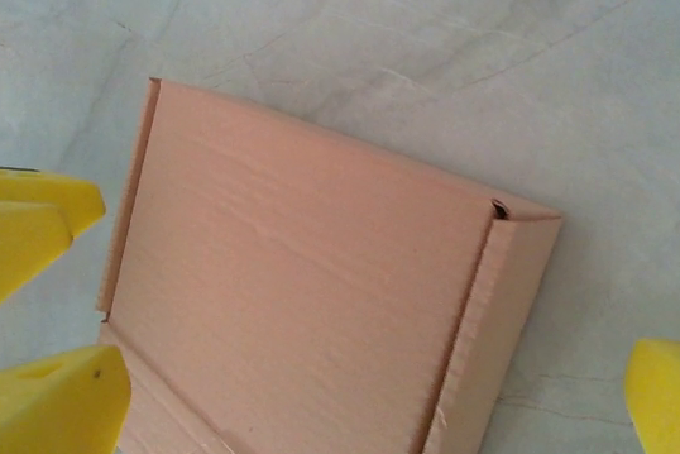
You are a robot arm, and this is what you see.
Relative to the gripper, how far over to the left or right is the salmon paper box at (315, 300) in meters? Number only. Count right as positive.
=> -0.016
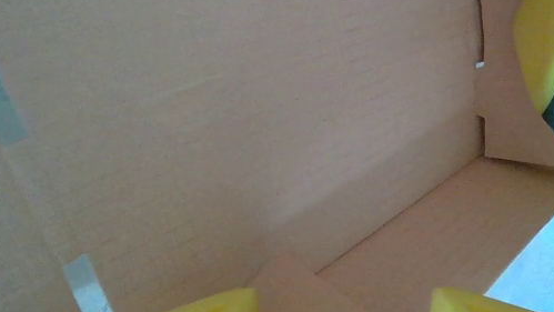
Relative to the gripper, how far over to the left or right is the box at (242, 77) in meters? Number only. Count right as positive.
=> -0.024
